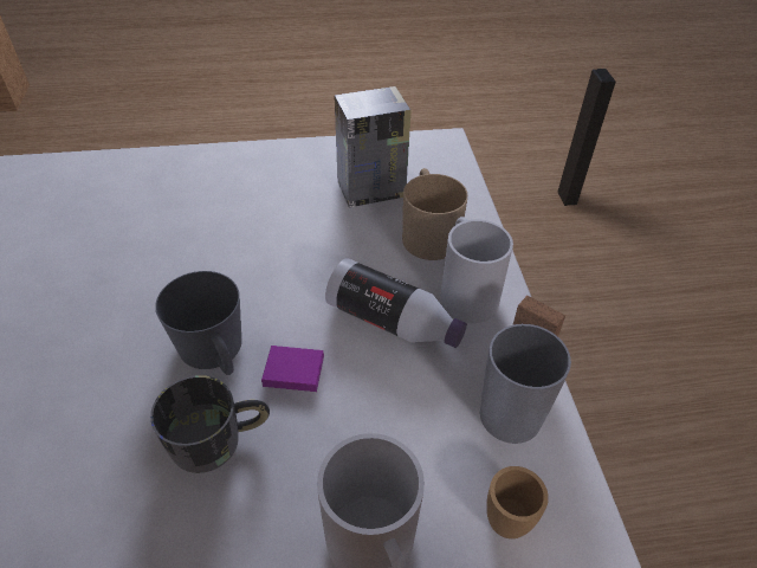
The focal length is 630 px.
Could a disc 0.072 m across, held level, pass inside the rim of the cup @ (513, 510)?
no
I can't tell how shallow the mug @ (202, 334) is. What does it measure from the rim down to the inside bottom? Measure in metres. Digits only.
0.071
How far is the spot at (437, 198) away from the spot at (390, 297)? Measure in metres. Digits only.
0.201
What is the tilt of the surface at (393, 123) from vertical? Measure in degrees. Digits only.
0
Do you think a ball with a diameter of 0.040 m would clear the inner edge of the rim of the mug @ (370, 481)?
yes
